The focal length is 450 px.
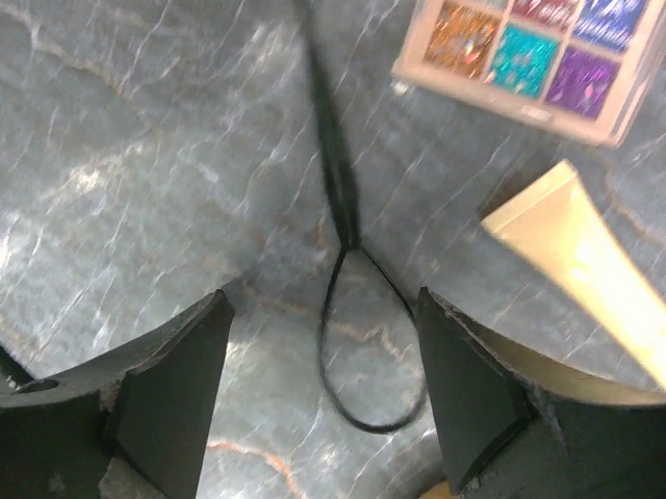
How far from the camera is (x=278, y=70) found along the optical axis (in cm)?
13.4

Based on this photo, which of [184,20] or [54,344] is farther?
[54,344]

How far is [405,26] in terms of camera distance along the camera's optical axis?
0.132 meters

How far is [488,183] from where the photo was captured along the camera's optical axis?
0.146 metres

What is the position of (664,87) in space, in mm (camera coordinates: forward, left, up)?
(140, -103, 50)

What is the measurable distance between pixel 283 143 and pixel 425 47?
0.050 m

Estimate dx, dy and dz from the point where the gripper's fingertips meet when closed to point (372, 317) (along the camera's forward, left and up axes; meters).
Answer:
(0.007, -0.017, -0.006)

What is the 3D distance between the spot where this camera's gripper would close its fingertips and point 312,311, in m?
0.008

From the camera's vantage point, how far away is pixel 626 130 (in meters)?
0.133

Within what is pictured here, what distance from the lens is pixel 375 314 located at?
0.512 feet

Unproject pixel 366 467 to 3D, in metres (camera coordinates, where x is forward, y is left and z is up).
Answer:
(0.173, -0.013, -0.084)

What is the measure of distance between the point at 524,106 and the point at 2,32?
153mm

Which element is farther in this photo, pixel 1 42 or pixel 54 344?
pixel 54 344

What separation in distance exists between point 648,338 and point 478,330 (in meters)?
0.076

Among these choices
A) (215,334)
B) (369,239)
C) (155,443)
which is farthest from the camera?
(369,239)

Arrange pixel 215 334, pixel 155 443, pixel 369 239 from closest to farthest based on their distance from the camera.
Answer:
pixel 155 443
pixel 215 334
pixel 369 239

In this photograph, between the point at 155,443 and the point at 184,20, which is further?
the point at 184,20

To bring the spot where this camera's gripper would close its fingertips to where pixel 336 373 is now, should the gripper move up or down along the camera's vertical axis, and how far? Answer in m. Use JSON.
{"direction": "down", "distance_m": 0.028}

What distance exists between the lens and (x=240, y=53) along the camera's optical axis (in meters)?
0.132

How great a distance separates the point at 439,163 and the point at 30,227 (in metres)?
0.133

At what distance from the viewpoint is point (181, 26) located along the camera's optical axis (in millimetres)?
130

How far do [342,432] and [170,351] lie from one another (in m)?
0.098

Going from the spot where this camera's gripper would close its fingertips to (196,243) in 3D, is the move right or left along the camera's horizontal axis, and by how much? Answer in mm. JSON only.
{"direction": "left", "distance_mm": 41}

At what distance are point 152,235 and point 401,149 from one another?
8.5 centimetres

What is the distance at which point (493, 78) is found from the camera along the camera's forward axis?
13.2 cm

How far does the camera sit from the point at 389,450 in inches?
6.75

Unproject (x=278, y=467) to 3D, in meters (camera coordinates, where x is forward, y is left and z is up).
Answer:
(0.172, 0.021, -0.084)
